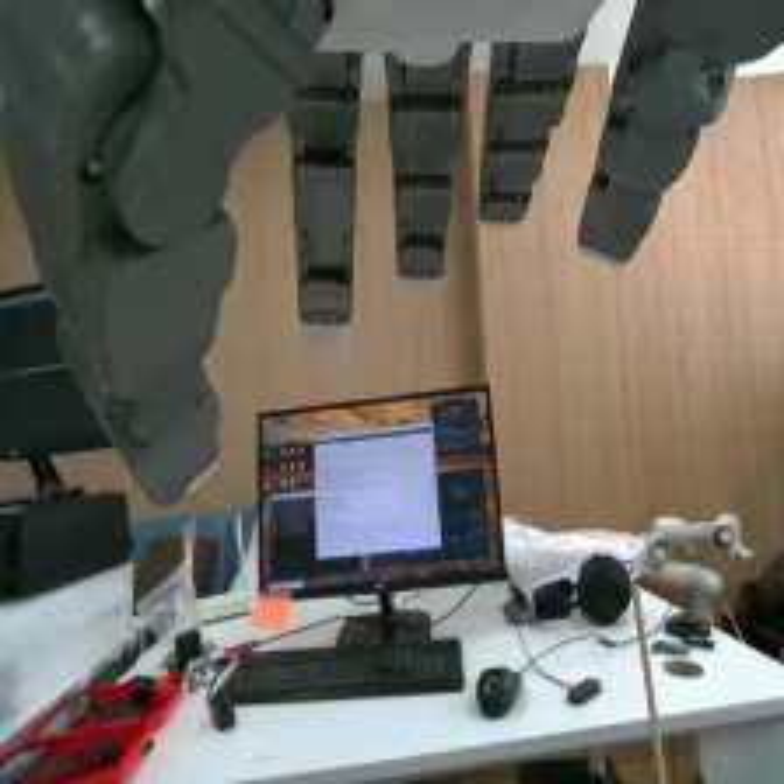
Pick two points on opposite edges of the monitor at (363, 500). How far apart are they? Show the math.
Actual span ≈ 51.4 cm
Endpoints: (260, 510), (494, 488)
Span in the image = √((494 − 260)² + (510 − 488)²) = 235 px
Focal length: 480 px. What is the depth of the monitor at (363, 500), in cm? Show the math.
Depth = focal length × actual span / span in the image = 480 × 51.4 / 235 = 105.0 cm
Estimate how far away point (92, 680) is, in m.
1.028
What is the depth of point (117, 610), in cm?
115.5
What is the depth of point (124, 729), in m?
0.724
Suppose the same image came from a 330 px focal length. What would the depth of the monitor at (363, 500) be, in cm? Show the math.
Depth = focal length × actual span / span in the image = 330 × 51.4 / 235 = 72.2 cm
